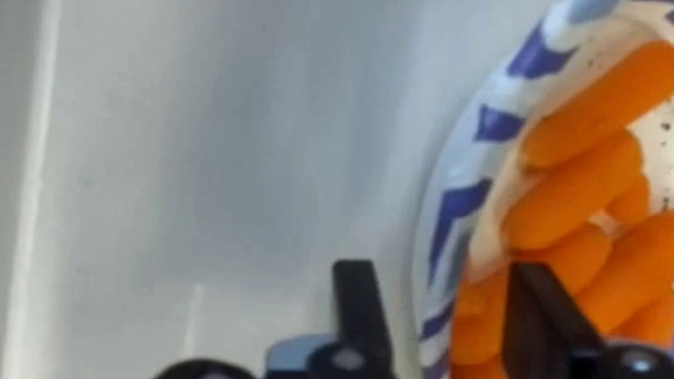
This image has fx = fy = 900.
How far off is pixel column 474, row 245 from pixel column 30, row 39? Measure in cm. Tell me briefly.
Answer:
That's roughly 10.6cm.
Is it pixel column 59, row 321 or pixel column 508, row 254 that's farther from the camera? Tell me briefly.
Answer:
The farther one is pixel column 508, row 254.
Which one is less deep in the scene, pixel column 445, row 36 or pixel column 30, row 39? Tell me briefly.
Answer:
The nearer one is pixel column 30, row 39.
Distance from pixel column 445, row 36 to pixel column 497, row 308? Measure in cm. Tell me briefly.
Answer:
Roughly 6.2cm in a straight line.
